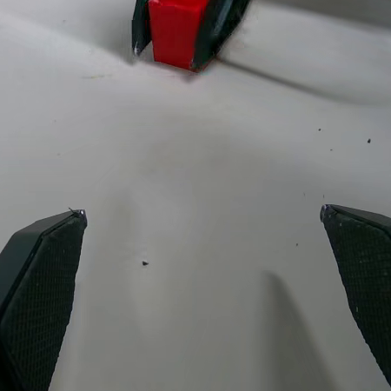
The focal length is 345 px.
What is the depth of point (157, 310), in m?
0.12
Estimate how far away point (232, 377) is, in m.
0.11
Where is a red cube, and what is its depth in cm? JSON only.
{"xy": [176, 29], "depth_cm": 19.0}
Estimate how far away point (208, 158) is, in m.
0.16
